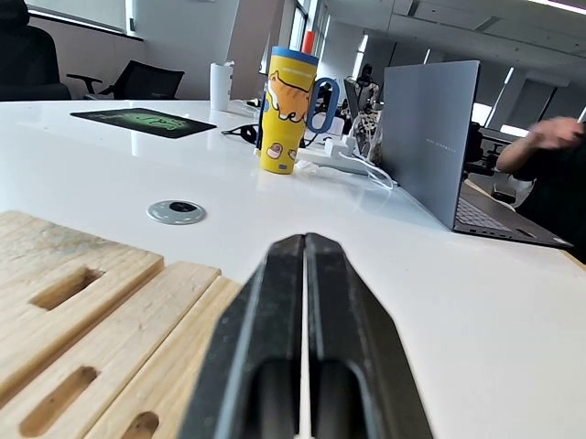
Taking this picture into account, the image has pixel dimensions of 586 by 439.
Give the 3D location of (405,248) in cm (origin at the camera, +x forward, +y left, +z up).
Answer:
(35.3, -13.6, -2.0)

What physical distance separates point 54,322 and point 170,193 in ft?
0.796

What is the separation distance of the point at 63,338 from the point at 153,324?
1.47 inches

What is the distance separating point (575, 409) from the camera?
18.1 cm

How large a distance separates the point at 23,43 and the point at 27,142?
52.22 inches

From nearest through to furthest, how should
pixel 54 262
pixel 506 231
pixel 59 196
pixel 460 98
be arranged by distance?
pixel 54 262
pixel 59 196
pixel 460 98
pixel 506 231

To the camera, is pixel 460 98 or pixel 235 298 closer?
pixel 235 298

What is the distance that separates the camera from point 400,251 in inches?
13.39

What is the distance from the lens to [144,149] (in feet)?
1.635

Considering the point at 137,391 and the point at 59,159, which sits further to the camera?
the point at 59,159

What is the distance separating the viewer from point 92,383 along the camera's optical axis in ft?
0.377

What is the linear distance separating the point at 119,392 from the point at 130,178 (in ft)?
1.061

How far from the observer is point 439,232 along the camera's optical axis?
42.5cm

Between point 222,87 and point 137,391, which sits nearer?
point 137,391

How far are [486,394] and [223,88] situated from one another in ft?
4.066

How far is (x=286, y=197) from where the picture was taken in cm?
42.9

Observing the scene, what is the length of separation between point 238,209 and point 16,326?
0.241 m

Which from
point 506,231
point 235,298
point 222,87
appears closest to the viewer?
point 235,298

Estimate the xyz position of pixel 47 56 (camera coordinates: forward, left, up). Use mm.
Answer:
(1268, 1169, 822)

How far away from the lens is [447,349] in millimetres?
209

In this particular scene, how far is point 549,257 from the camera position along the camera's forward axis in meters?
0.426

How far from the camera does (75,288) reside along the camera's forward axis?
164 millimetres

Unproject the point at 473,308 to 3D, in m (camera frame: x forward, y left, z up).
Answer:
(0.264, -0.166, -0.072)
